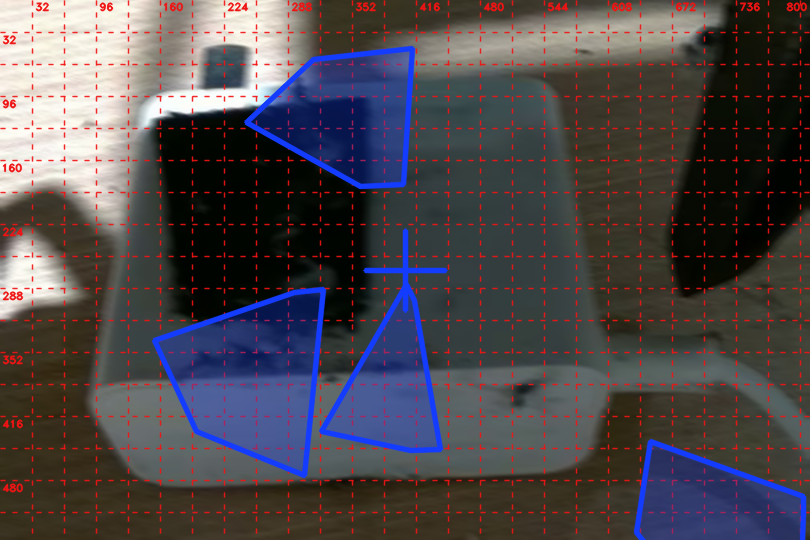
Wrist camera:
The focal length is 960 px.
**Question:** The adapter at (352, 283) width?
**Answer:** That'd be about 54 mm.

